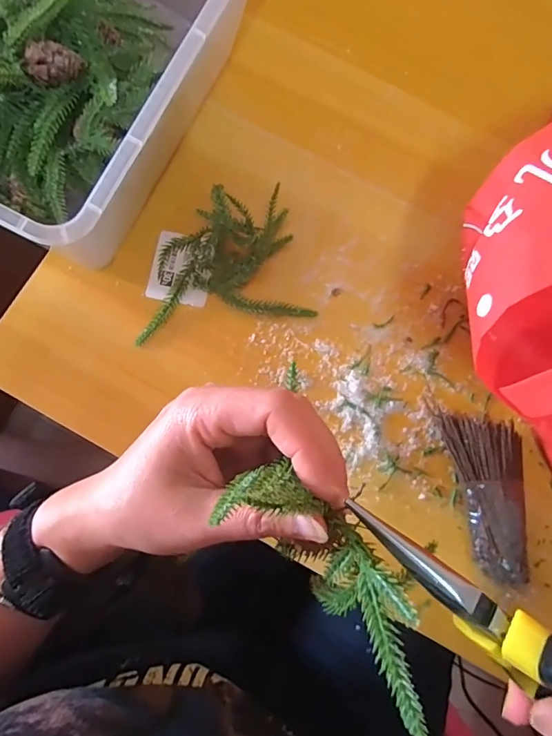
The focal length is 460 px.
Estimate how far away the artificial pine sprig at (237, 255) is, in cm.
35.6
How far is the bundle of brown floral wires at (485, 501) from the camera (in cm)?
33.8
